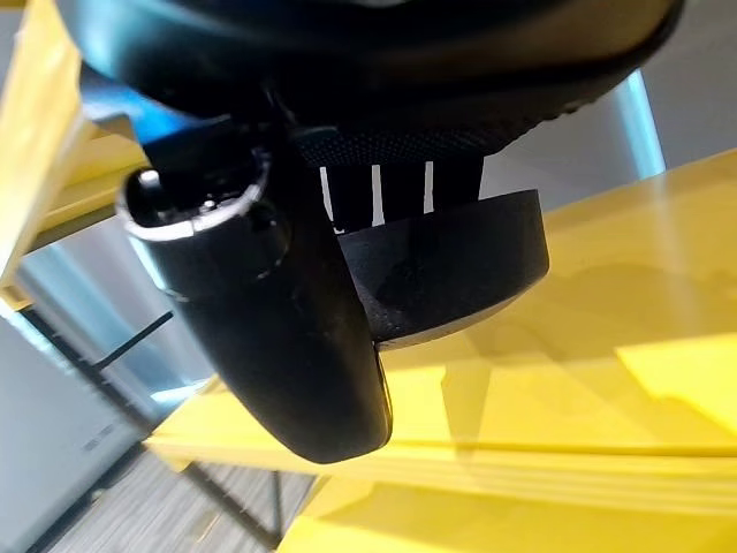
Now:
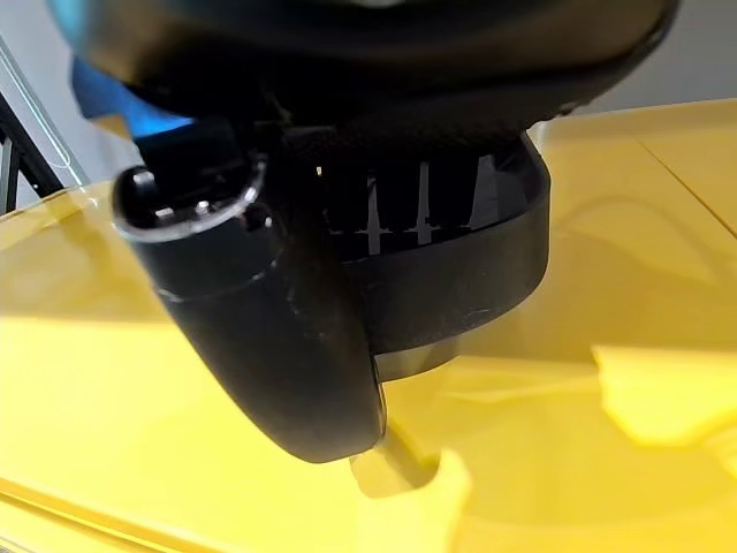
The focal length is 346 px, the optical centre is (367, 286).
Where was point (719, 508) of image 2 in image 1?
out of view
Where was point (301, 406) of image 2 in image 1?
on the gripper
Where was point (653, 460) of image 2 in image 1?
out of view
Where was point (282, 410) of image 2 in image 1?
on the gripper
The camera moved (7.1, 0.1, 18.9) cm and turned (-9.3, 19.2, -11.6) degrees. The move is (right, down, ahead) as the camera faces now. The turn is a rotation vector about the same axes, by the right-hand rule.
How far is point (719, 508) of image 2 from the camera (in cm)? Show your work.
In image 1: out of view, so can't triangulate
Depth by eye ≈ 10.9 cm
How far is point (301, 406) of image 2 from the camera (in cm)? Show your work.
In image 1: it moves with the camera, so can't triangulate
Depth by eye ≈ 6.7 cm
